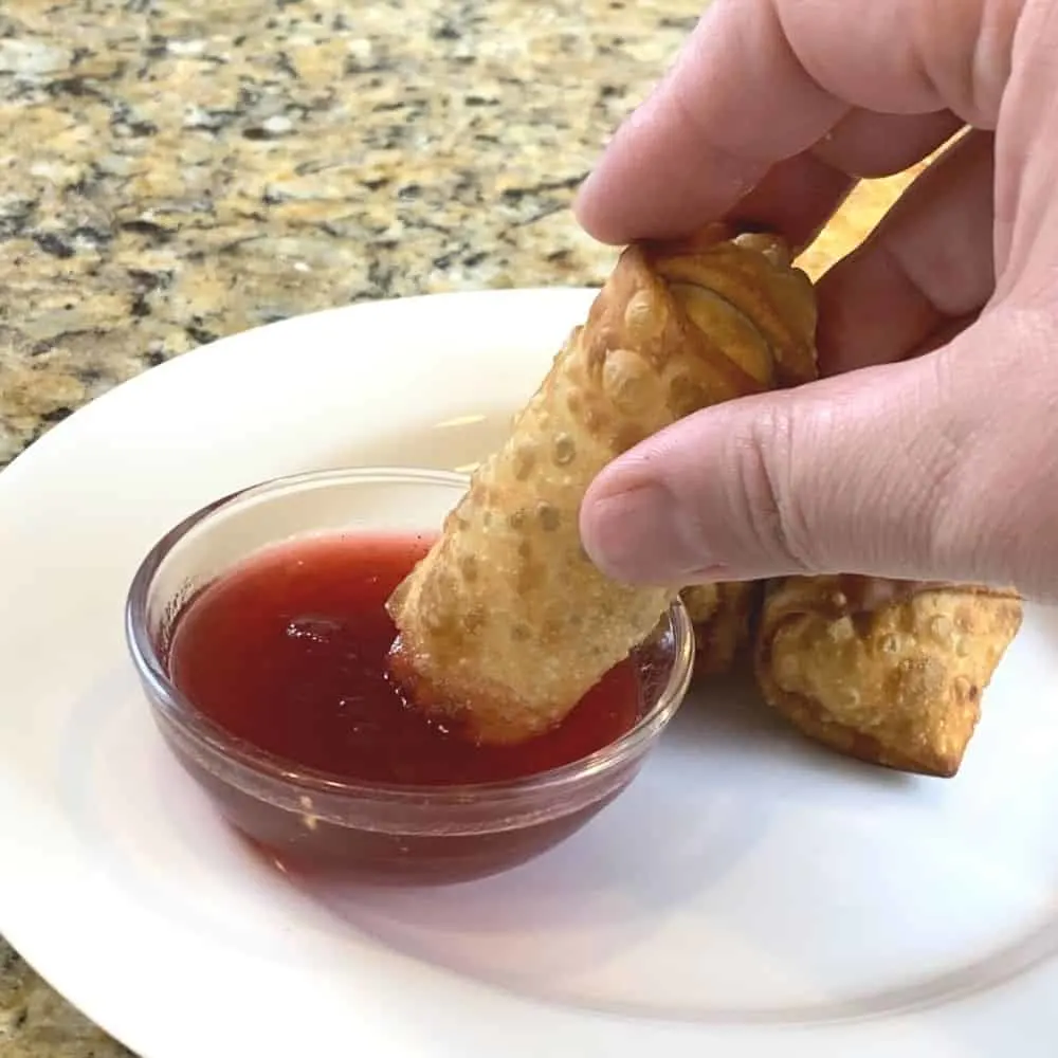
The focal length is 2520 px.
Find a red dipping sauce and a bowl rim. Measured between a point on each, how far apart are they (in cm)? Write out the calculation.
Red dipping sauce: at (359, 721), depth ≈ 38.5 cm
Bowl rim: at (331, 783), depth ≈ 35.4 cm
Difference in the image plane ≈ 0.7 cm
Depth difference = 38.5 − 35.4 = 3.1 cm
Distance = √(difference in the image plane² + depth difference²) = √(0.7² + 3.1²) = 3.2 cm
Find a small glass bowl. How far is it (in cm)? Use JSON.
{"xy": [367, 806], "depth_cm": 35.5}
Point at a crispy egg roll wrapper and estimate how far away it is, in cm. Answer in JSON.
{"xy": [527, 497], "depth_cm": 37.6}
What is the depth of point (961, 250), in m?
0.430
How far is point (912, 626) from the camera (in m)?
0.420
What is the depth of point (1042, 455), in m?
0.307
